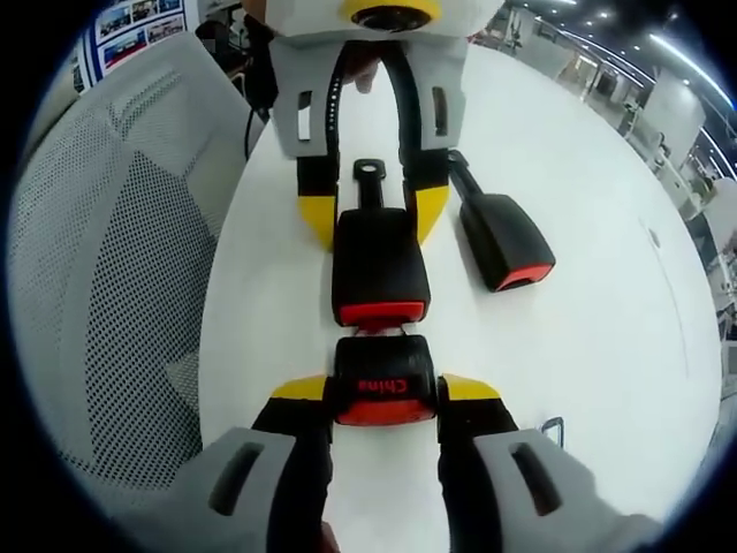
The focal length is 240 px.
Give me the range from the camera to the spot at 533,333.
14.5 centimeters
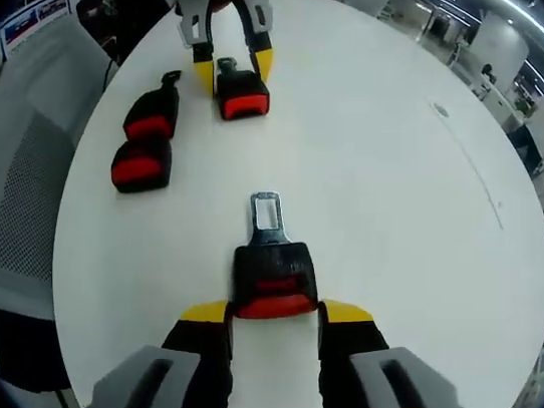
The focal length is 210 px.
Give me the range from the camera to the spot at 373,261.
15.0 centimeters
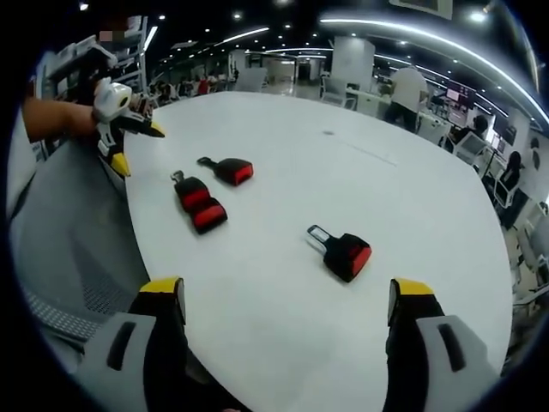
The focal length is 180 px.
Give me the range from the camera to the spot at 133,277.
18.3 centimeters
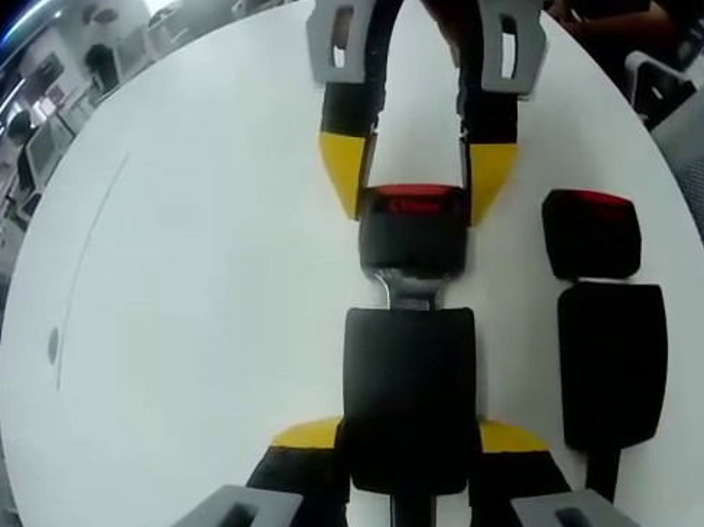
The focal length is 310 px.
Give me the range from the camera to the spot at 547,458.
6.1 centimeters
